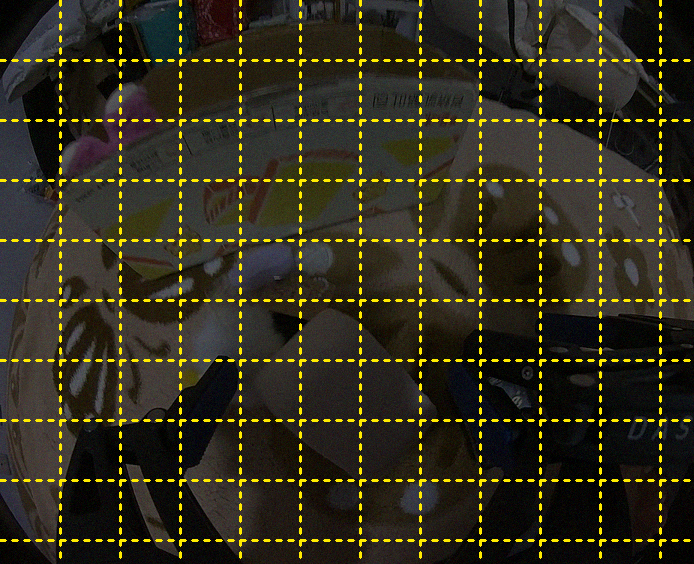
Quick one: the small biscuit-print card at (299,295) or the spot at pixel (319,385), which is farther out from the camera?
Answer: the small biscuit-print card at (299,295)
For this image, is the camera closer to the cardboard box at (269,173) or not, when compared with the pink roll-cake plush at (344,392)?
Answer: no
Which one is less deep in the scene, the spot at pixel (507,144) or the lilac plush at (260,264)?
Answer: the lilac plush at (260,264)
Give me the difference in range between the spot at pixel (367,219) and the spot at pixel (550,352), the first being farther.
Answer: 13.1 centimeters
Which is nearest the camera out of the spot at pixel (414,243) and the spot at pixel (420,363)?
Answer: the spot at pixel (420,363)
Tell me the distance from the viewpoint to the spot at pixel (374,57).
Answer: 19.0 centimeters
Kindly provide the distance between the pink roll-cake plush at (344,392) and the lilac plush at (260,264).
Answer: 9.6 centimeters
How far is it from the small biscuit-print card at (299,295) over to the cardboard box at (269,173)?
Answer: 7.2 centimeters
